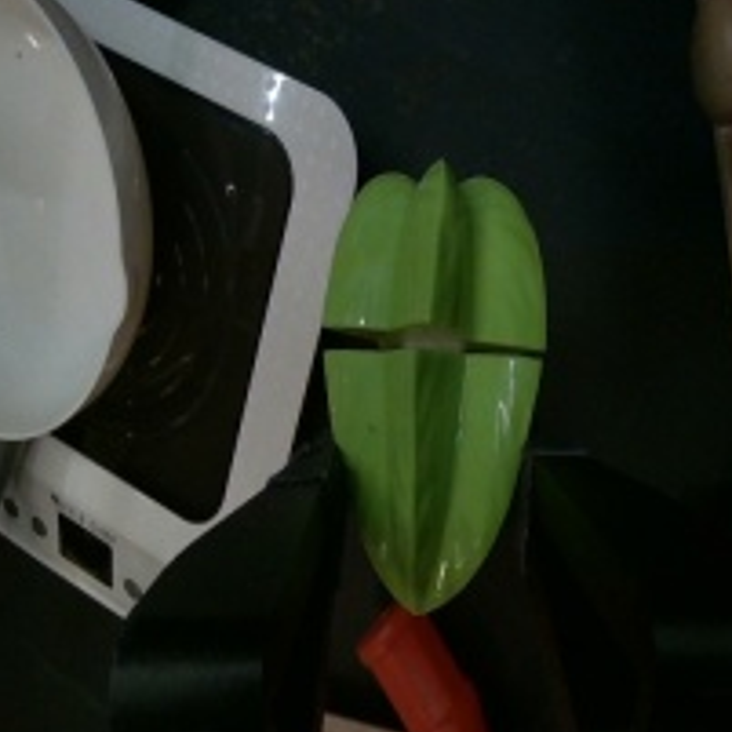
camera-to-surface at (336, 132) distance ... 0.19 m.
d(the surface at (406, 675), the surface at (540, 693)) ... 0.05 m.
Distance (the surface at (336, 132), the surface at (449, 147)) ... 0.04 m.
